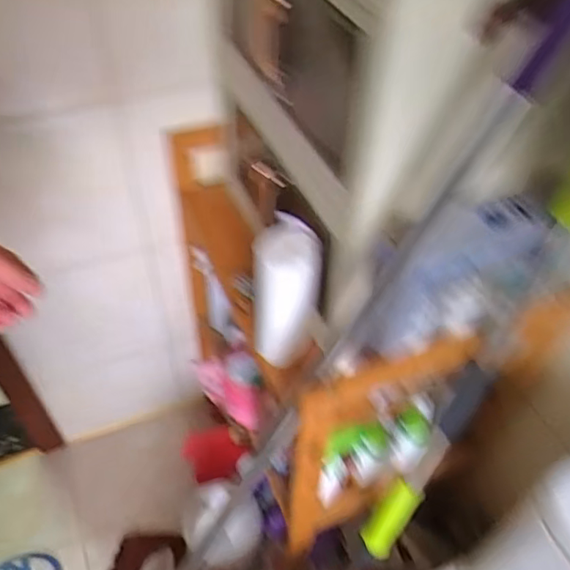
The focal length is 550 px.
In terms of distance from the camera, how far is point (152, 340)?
1.249m

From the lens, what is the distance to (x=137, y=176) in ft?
3.137

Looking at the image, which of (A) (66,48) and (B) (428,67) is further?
(A) (66,48)

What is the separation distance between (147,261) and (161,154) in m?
0.219

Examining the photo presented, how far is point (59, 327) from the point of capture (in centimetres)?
115.3

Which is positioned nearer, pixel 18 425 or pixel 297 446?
pixel 297 446

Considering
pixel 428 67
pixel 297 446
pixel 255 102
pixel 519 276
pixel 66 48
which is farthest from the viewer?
pixel 66 48

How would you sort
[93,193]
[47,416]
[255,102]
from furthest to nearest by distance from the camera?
[47,416] > [93,193] > [255,102]

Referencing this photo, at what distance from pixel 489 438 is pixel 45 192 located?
85.4 centimetres

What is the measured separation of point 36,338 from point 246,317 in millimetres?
618

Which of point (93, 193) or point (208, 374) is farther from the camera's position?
point (208, 374)

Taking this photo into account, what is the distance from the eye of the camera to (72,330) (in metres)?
1.169

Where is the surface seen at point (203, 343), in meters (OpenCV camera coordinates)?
(-0.191, 0.136, 1.293)

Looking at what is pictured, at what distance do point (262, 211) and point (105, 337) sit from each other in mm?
608

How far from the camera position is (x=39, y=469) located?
52.28 inches

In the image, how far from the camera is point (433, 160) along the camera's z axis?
0.489 m

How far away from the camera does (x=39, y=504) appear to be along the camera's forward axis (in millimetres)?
1306

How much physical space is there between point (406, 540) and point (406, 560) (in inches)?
1.45

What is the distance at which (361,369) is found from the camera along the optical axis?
23.98 inches

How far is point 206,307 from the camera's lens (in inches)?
47.70

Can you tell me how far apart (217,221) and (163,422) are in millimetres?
605

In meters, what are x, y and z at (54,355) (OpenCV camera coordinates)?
(-0.503, 0.154, 1.204)

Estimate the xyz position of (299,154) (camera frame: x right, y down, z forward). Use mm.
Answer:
(23, -208, 879)
